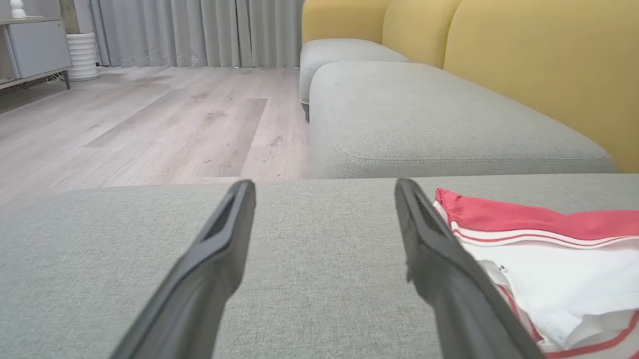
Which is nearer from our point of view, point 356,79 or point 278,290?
point 278,290

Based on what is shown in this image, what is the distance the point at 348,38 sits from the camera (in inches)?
103.92

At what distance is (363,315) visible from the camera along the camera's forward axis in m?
0.238

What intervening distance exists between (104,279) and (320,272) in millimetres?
166

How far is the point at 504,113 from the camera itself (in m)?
0.775

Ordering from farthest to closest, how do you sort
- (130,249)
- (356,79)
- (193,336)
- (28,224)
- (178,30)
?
(178,30)
(356,79)
(28,224)
(130,249)
(193,336)

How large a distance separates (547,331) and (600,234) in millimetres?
136

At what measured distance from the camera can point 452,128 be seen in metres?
0.685

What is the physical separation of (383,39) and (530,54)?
1.754 meters

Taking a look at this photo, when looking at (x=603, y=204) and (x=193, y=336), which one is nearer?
(x=193, y=336)

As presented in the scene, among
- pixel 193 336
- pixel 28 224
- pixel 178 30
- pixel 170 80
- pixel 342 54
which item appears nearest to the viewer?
pixel 193 336

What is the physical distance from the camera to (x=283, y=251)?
29.9cm

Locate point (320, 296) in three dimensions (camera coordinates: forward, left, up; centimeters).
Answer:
(25.5, -0.1, -8.2)

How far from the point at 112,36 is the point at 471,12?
11.039ft

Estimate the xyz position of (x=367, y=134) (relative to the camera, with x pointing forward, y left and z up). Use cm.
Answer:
(67.4, -9.1, 8.7)

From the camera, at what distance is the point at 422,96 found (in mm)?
872

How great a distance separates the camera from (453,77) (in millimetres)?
1237

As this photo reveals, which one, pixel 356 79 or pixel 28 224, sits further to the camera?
pixel 356 79

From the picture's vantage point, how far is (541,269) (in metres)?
0.230

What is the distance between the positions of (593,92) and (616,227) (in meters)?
0.632

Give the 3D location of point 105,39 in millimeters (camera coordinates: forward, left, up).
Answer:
(3349, 2077, 1357)

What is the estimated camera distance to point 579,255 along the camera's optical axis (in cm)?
23.8

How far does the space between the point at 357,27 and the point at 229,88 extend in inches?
41.86
